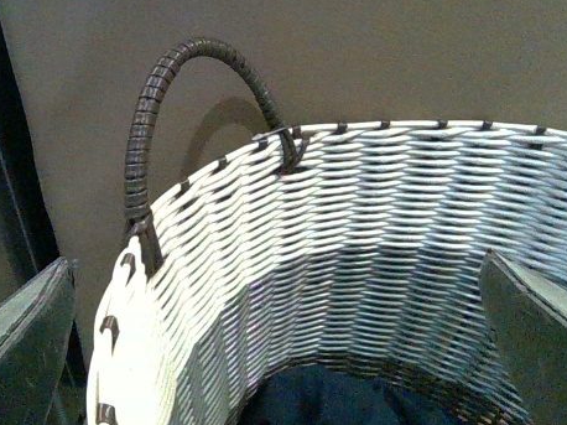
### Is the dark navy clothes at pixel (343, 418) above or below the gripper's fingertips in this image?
Below.

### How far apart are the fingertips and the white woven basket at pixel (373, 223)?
322mm.

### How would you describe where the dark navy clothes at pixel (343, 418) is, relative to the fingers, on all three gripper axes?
Right by 97mm, down by 351mm, forward by 185mm.

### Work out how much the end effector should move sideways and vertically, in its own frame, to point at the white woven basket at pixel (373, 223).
Right by 112mm, down by 179mm.

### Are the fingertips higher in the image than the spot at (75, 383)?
Yes.

